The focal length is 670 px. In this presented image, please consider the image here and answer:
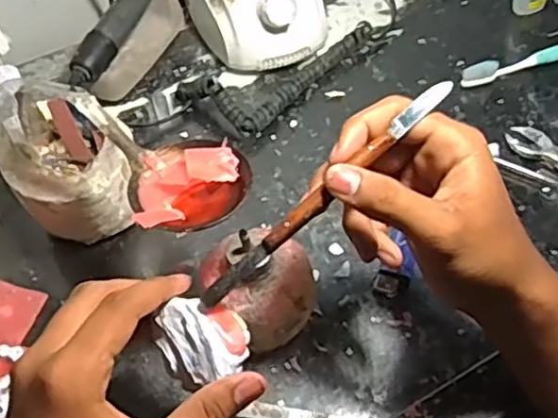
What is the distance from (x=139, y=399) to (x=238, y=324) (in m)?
0.115

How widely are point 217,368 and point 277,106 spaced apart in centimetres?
28.2

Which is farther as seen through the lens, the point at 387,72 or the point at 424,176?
the point at 387,72

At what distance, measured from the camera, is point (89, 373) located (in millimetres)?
312

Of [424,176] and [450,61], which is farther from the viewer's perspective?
[450,61]

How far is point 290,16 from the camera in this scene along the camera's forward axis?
1.904 ft

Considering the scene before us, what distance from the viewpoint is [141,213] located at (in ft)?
1.265

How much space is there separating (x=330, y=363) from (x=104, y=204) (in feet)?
0.623

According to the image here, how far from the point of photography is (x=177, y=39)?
643 millimetres

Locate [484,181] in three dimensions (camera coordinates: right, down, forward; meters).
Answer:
(0.108, -0.014, 0.347)

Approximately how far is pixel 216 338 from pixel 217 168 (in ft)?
0.352

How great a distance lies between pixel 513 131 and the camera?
54.9cm

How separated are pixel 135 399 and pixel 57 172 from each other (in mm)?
163

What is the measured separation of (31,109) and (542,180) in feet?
1.234

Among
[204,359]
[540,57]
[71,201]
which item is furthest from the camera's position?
[540,57]

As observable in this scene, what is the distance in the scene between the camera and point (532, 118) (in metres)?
0.562

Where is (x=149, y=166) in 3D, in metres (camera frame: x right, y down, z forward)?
(-0.077, -0.025, 0.416)

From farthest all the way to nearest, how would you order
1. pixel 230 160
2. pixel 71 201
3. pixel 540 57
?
pixel 540 57 → pixel 71 201 → pixel 230 160

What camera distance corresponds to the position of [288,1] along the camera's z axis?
1.887 ft

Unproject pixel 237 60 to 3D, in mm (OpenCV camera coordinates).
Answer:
(-35, -129, 597)

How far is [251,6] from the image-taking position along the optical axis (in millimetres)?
576

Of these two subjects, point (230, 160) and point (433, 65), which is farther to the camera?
point (433, 65)

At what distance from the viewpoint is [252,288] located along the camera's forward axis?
41.8 centimetres
